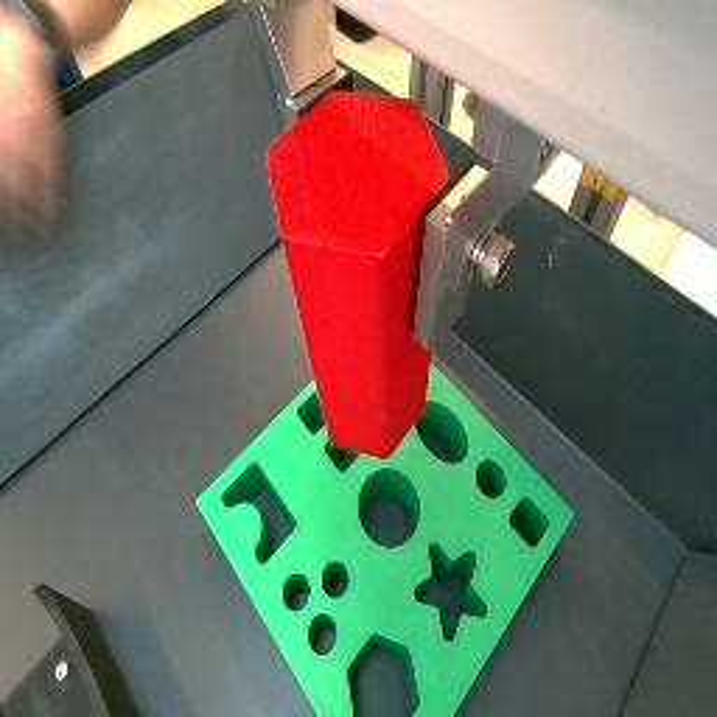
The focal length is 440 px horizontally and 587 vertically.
From the look of it, the peg seen at (359,281) is 11.3 cm from the camera.
Relative to the camera, the spot at (441,480) sits at a depth of 37.7 cm.
The 3D distance between the peg seen at (359,281) and the board seen at (309,463) comes to 28.8 cm.
The depth at the board seen at (309,463) is 38.6 cm.
